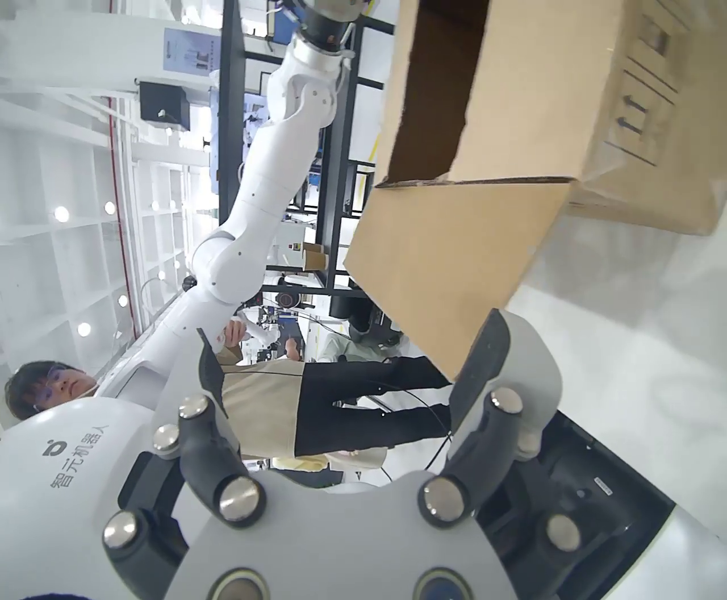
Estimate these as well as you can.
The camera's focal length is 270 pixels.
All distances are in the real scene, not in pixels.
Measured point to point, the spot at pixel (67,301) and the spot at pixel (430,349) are 184 inches apart.
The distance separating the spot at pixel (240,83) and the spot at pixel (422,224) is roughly 35 inches.
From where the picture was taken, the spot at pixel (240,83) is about 31 inches away.
